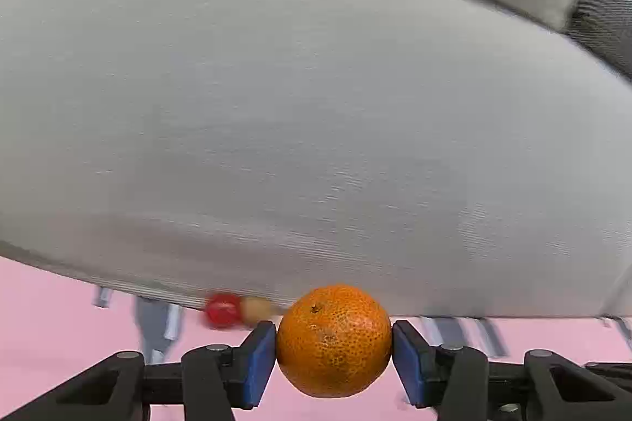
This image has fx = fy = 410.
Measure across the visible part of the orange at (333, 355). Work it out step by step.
True span ~ 4.0 cm
Edges: (333, 285), (333, 397)
Span in pixels = 397 - 285 = 112 px
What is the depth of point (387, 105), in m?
0.302
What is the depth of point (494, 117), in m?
0.323
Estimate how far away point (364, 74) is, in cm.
29.0
